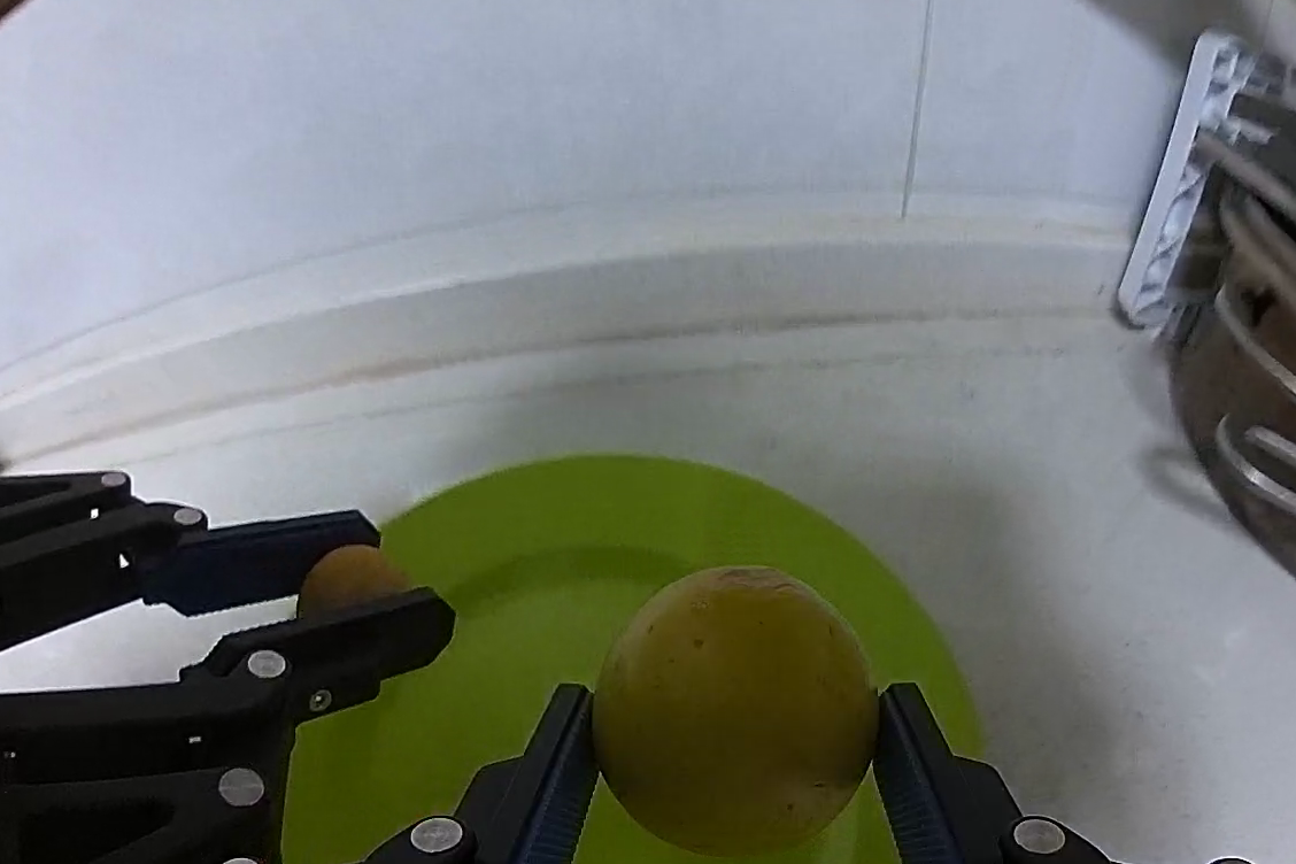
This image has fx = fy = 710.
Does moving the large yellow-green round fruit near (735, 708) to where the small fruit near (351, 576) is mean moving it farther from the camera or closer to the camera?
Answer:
farther
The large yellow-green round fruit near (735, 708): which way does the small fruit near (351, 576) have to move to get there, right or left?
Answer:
right
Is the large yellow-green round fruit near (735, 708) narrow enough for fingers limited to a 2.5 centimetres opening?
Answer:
no
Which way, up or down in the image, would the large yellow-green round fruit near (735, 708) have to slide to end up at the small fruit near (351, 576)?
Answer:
up
